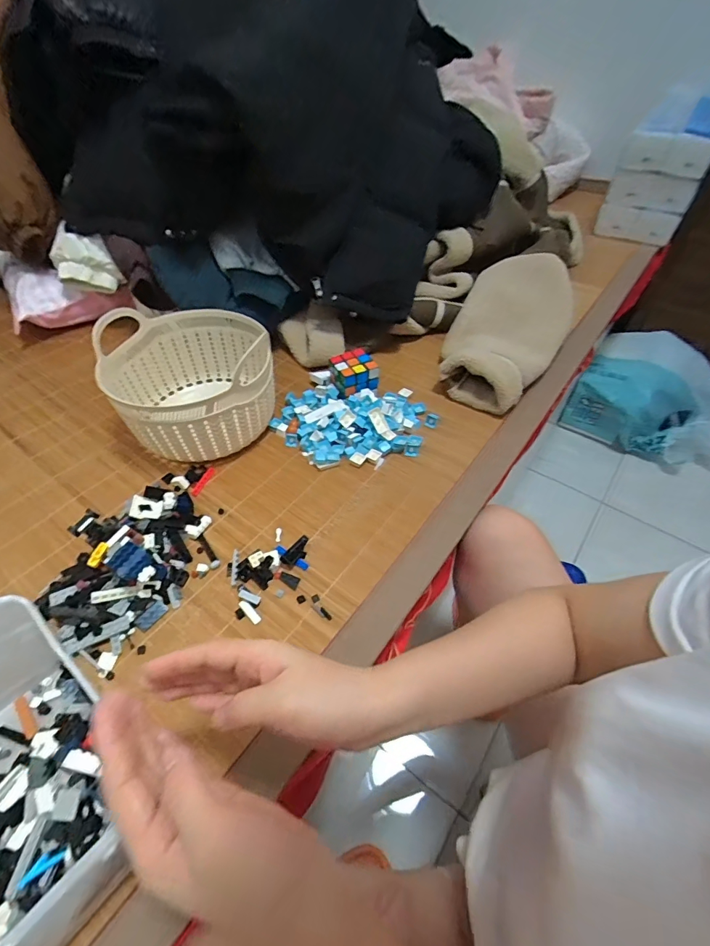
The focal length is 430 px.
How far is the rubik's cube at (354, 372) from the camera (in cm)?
68.0
